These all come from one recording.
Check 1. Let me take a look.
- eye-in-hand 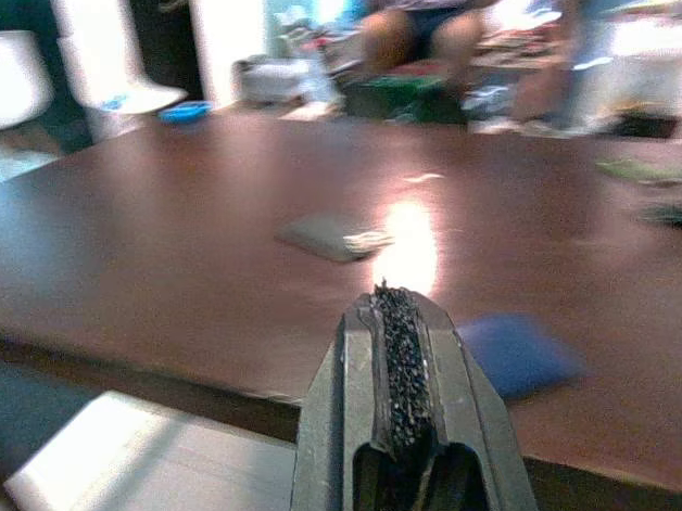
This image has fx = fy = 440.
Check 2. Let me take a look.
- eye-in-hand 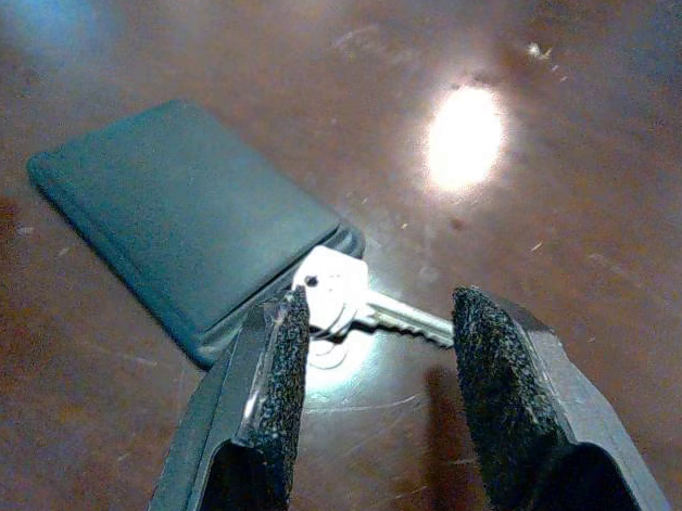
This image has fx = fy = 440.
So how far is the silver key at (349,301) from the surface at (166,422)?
5.6cm
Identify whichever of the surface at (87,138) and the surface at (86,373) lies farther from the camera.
the surface at (87,138)
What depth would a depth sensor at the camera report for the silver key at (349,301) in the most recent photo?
12.9cm
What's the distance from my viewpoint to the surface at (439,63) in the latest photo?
22.1cm
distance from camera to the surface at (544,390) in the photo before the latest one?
29.6cm
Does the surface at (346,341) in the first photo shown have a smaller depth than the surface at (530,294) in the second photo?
yes
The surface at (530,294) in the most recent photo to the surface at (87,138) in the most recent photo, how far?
16.2cm
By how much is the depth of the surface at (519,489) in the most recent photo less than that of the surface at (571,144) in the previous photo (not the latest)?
71.4cm
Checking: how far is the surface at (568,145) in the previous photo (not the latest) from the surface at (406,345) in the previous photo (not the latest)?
83.8cm
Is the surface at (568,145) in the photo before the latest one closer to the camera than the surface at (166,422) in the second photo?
no
